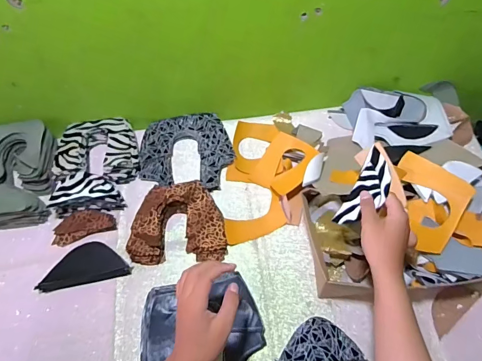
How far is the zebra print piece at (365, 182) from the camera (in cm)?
52.8
